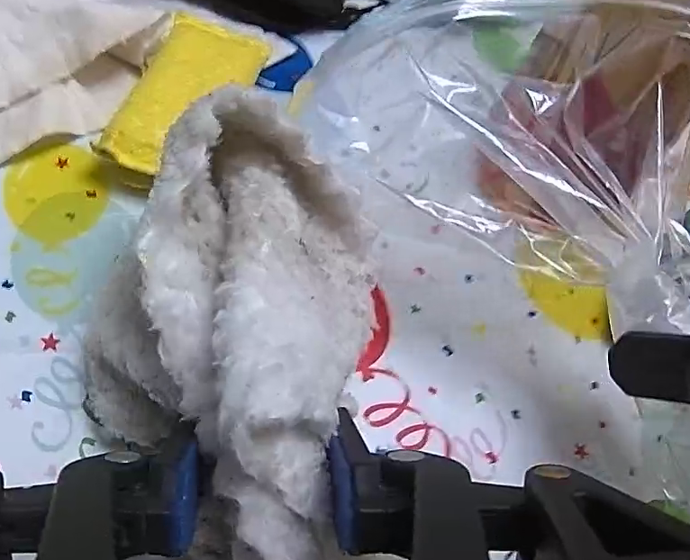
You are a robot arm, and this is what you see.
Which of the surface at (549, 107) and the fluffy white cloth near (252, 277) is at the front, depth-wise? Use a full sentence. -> Comparing how far the surface at (549, 107) and the fluffy white cloth near (252, 277) are from the camera, the nearer is the fluffy white cloth near (252, 277).
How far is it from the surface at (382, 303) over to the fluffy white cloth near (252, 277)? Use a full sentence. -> The direct distance between the surface at (382, 303) and the fluffy white cloth near (252, 277) works out to 3.9 inches.
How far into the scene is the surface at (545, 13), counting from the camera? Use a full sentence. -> Relative to the camera, the surface at (545, 13) sits at a depth of 6.7 inches.
